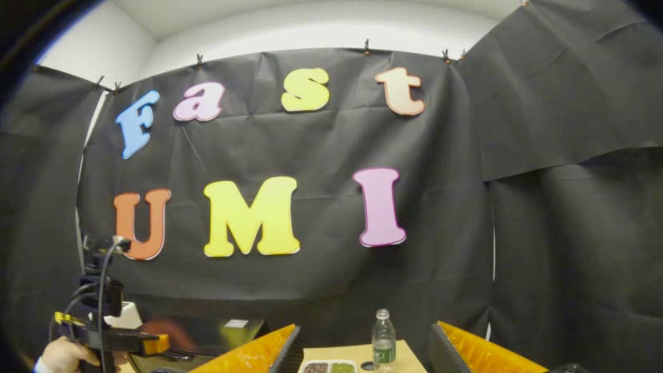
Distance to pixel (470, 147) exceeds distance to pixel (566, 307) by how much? 55.3 cm
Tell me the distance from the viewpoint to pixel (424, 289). 83.7 cm
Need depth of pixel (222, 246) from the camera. 88.0 cm
